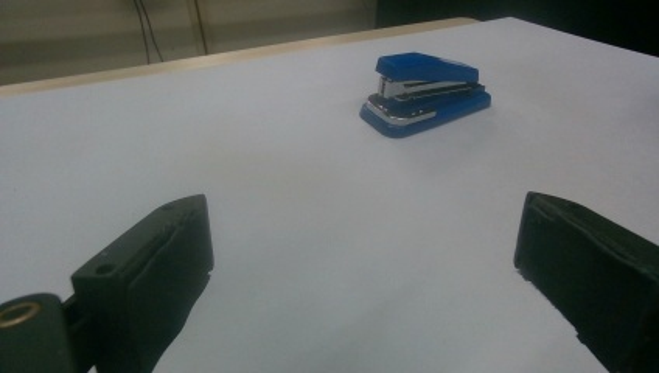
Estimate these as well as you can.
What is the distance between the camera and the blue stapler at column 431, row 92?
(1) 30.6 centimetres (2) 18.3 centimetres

1

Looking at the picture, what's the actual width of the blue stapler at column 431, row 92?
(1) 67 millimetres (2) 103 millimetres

1

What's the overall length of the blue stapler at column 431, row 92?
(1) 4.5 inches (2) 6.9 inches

1

